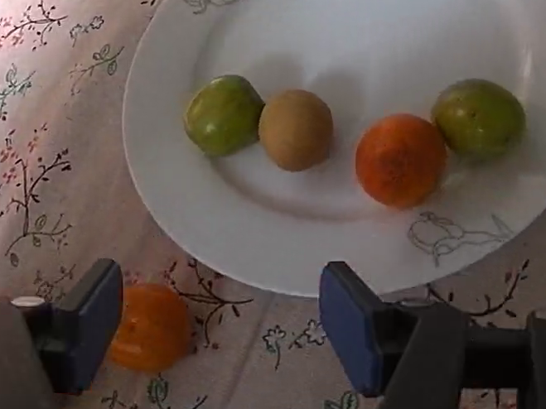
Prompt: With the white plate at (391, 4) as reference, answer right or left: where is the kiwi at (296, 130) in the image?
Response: left

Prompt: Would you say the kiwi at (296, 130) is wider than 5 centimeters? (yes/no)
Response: no

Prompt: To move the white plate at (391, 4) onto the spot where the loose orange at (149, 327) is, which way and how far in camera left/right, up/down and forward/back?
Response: left 10 centimeters; down 12 centimeters; back 6 centimeters

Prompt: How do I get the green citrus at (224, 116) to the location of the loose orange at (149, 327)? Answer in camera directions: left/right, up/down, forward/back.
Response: left 3 centimeters; down 7 centimeters; back 3 centimeters

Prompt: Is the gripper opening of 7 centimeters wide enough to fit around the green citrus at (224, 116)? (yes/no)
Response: yes

